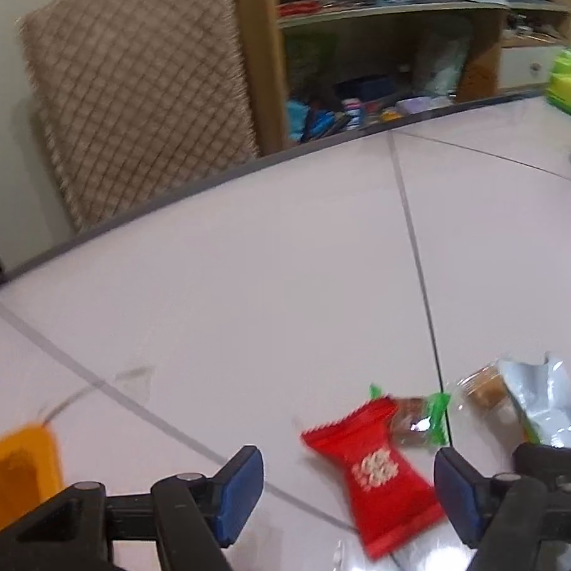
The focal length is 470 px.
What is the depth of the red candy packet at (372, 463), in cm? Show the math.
True size ≈ 6.4 cm
Opposite edges: (346, 417), (414, 536)
Size in the image = √((414 - 346)² + (536 - 417)²) = 137 px
Depth = focal length × true size / size in the image = 470 × 6.4 / 137 = 22.0 cm
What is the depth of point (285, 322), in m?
0.299
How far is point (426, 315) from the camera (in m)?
0.301
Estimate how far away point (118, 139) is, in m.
0.813
